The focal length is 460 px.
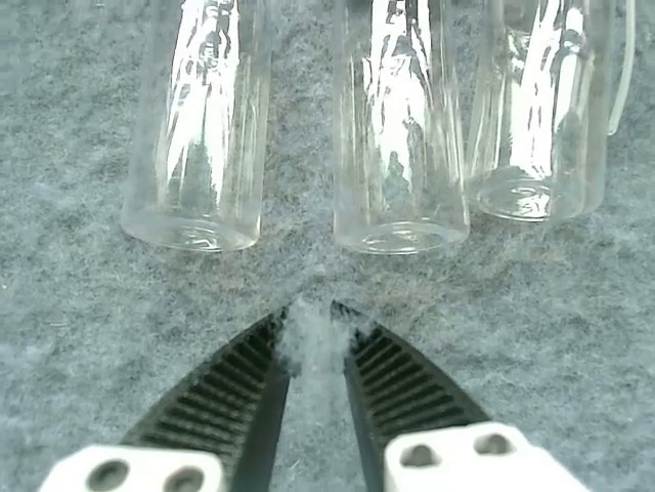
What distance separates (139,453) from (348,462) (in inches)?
3.44

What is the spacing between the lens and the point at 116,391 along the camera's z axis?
157mm

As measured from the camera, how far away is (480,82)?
7.05 inches

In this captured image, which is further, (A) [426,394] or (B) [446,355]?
(B) [446,355]

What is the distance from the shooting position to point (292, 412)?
151mm

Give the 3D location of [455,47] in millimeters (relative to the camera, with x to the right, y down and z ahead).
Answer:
(51, -78, 183)

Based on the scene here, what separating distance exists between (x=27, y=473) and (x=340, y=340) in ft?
0.389

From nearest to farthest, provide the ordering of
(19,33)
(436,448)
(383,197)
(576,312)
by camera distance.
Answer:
(436,448) < (383,197) < (576,312) < (19,33)

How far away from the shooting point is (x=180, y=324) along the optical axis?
16.1cm

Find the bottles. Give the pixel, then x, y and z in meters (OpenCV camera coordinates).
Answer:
[398,133], at (0.021, -0.034, 0.140)

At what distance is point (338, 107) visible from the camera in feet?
0.586

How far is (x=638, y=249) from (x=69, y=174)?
209 mm

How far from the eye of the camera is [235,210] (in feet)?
0.458

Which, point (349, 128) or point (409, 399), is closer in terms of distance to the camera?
point (409, 399)

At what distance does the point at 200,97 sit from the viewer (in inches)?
5.69

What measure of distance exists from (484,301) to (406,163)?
57mm

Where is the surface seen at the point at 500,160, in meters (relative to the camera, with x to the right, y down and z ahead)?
(0.064, -0.032, 0.171)

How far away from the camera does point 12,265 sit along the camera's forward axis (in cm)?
16.9
